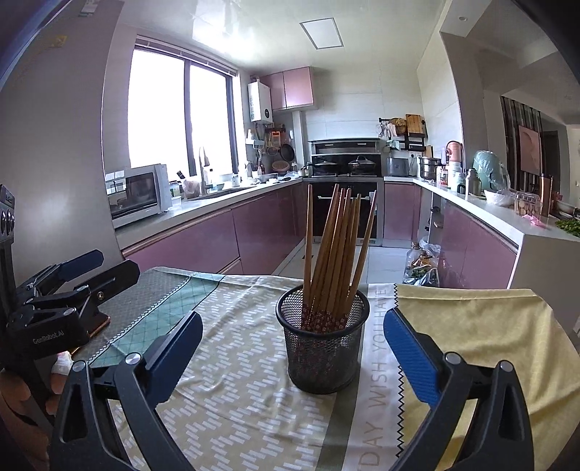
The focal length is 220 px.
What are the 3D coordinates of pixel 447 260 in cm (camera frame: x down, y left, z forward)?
(5.6, -92.0, 107.7)

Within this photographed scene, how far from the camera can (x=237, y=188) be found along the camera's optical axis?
77.35 inches

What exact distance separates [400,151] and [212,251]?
2.522 metres

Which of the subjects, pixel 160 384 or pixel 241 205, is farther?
pixel 241 205

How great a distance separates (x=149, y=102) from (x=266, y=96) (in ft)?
5.226

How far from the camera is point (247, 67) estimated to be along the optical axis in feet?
6.523

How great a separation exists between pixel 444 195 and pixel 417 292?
3.519 feet

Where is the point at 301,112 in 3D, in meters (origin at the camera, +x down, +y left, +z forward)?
(-1.860, -0.146, 2.588)

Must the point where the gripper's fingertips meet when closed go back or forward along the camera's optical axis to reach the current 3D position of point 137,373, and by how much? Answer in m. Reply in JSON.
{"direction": "back", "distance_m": 0.072}

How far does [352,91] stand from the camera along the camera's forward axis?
2.275 metres

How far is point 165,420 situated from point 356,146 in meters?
2.951

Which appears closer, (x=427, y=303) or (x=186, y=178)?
(x=427, y=303)

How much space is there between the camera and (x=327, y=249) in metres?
0.244

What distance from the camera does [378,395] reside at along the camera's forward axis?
0.623 ft

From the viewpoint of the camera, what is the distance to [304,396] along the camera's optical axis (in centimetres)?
20.5

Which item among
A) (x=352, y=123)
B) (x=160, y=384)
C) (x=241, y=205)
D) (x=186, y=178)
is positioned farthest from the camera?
(x=352, y=123)

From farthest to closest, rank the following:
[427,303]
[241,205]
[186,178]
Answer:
1. [186,178]
2. [241,205]
3. [427,303]

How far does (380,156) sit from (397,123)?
527 mm

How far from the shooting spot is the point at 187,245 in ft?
3.072

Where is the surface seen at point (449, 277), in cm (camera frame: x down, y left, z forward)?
(14.9, -89.0, 101.1)

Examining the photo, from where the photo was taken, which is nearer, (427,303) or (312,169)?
(427,303)

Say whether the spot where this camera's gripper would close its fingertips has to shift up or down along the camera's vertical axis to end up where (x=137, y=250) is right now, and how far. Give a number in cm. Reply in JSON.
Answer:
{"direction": "up", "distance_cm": 3.6}

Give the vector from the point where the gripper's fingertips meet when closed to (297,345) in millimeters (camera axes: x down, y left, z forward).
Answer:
(49, -5, 59)

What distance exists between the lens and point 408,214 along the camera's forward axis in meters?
2.187

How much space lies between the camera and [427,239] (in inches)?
63.65

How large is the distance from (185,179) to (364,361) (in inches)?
65.27

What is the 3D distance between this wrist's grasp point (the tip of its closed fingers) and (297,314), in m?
0.116
